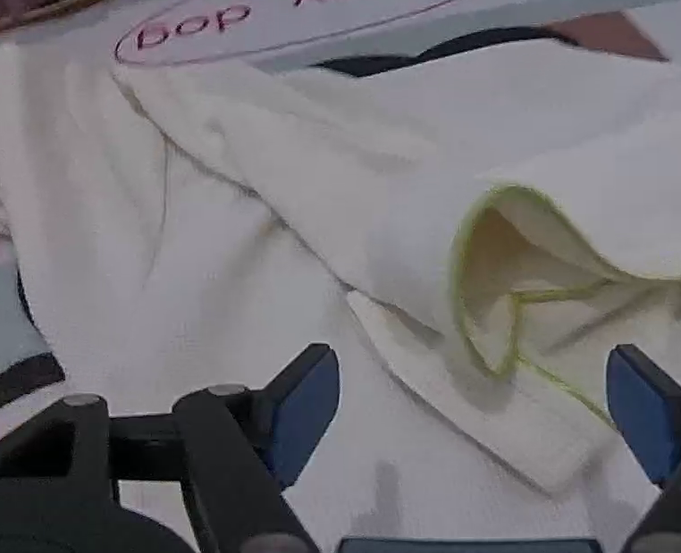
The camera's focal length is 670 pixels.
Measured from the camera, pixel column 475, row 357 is 231 mm away.
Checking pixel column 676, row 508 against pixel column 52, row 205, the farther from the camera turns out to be pixel column 52, row 205.
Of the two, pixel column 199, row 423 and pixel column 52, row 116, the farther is pixel column 52, row 116.
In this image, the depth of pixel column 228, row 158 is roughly 310 mm.
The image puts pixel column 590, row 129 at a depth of 304 mm.
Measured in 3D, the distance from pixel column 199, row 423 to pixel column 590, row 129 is 268 mm.
